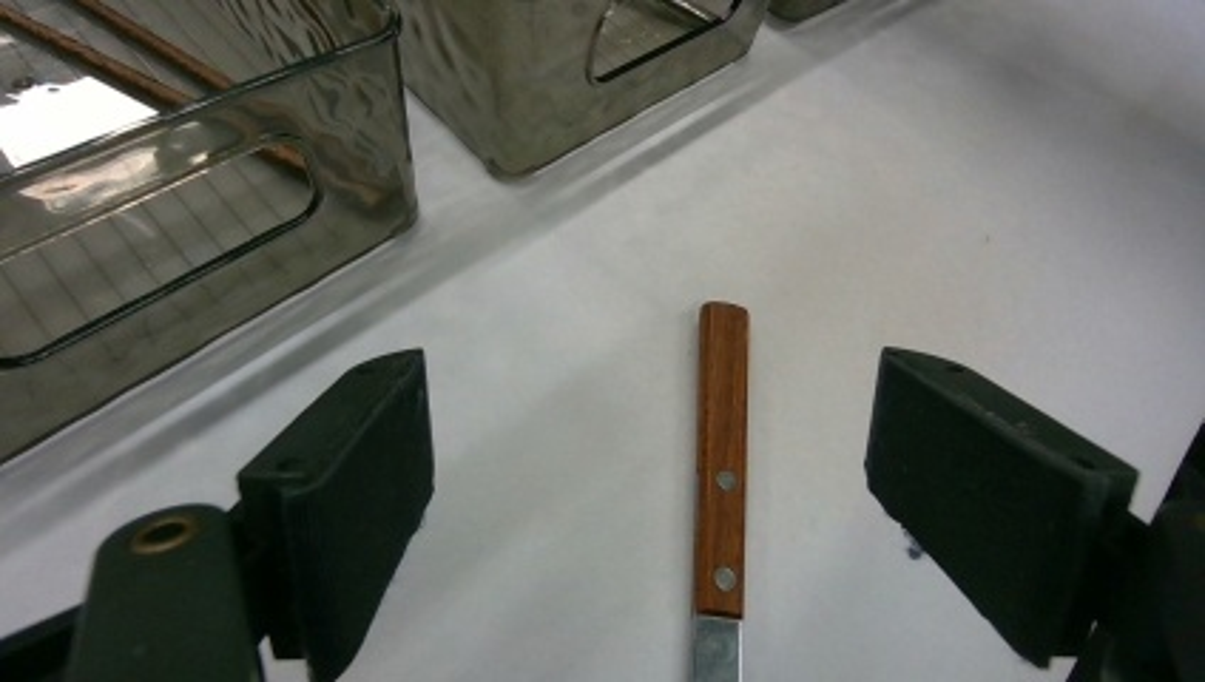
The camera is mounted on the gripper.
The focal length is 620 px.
the wooden handle located at (720, 319) len	95 millimeters
the wooden handle located at (720, 319) depth (from camera)	204 millimeters
width across the wooden handle located at (720, 319)	14 millimeters
